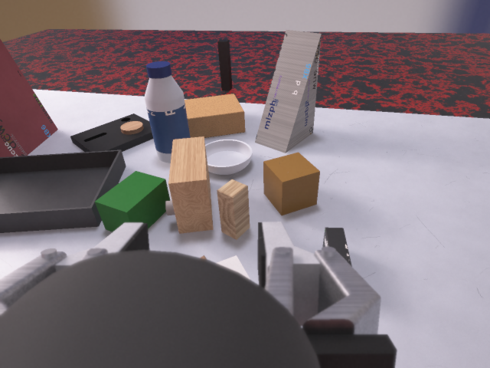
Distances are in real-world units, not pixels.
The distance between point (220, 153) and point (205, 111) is 9 cm.
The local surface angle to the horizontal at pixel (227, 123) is 90 degrees.
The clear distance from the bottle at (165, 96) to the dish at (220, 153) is 2 cm.
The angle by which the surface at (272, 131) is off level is 62 degrees.
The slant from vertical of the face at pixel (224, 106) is 90 degrees.
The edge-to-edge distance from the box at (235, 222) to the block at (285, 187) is 4 cm.
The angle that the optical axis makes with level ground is 35 degrees.
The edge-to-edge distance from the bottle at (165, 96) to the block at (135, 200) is 8 cm.
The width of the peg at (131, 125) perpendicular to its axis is 3 cm.
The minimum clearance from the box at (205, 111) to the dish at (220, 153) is 5 cm.
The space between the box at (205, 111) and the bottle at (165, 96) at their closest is 1 cm.
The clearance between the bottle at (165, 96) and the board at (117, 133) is 4 cm.
